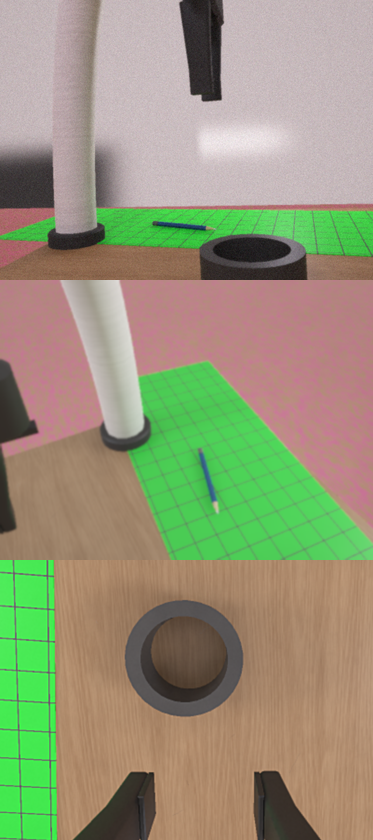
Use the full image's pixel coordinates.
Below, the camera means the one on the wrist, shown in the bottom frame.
- Is my end effector aligned on the roll of tape inside 3 centimetres? Reply YES or NO.
- NO
- Looking at this photo, what's the depth of the roll of tape, in centimeters? Round it. Say it as you would aloud.
- Thirty centimetres
